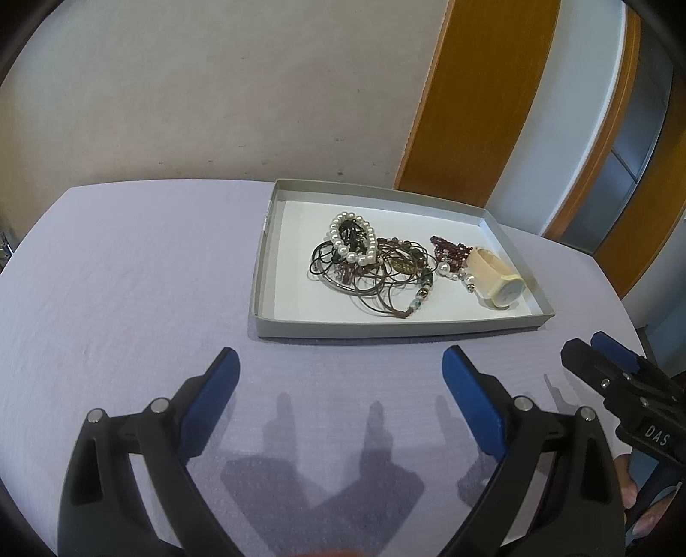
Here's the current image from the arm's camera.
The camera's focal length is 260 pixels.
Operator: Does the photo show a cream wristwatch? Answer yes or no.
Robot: Yes.
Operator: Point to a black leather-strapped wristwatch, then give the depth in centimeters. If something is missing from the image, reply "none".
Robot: none
